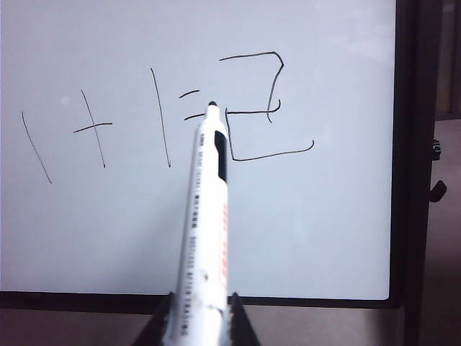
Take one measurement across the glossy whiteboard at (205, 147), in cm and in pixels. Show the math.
Actual span ≈ 51.8 cm
Edge pixels: (5, 145), (391, 150)
Apparent span = √((391 − 5)² + (150 − 145)²) = 386 px
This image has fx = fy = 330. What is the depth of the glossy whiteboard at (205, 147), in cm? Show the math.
Depth = focal length × actual span / apparent span = 330 × 51.8 / 386 = 44.3 cm
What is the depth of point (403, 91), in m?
0.345
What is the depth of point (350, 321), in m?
0.526
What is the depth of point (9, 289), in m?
0.618
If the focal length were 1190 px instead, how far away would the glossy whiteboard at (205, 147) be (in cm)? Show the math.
Depth = focal length × actual span / apparent span = 1190 × 51.8 / 386 = 159.7 cm
